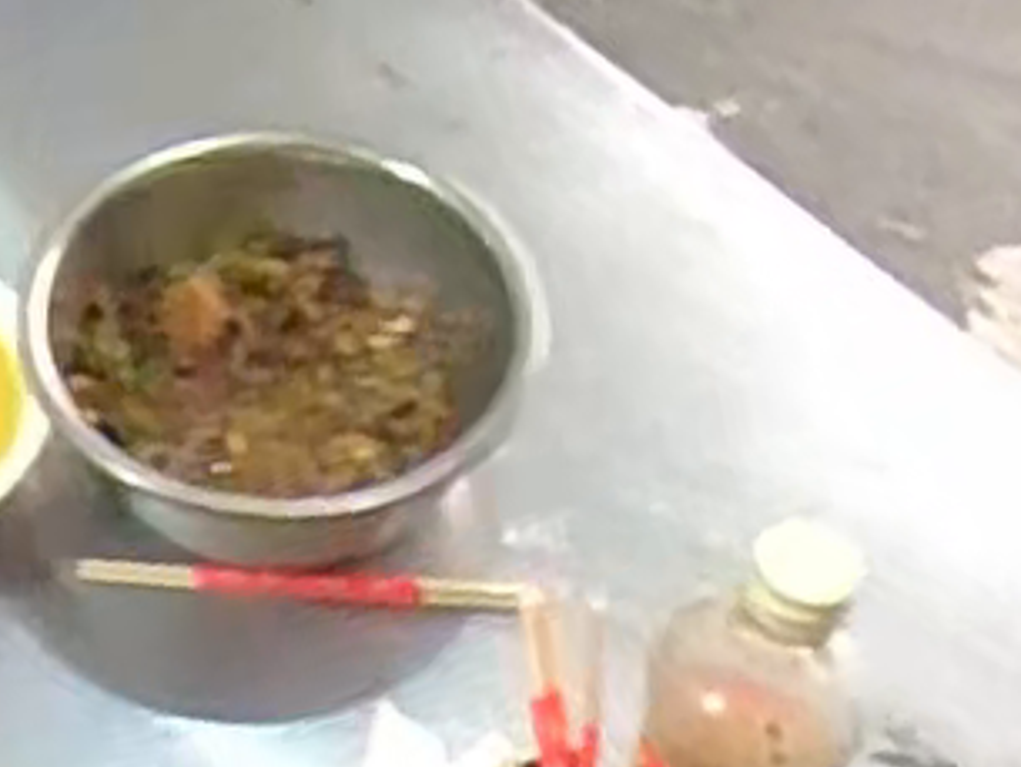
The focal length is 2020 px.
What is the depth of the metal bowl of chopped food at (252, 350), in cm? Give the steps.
Opposite edges: (22, 343), (548, 343)
Physical size ≈ 23.2 cm
Apparent size = 548 - 22 = 526 px
Depth = focal length × physical size / apparent size = 2020 × 23.2 / 526 = 89.1 cm
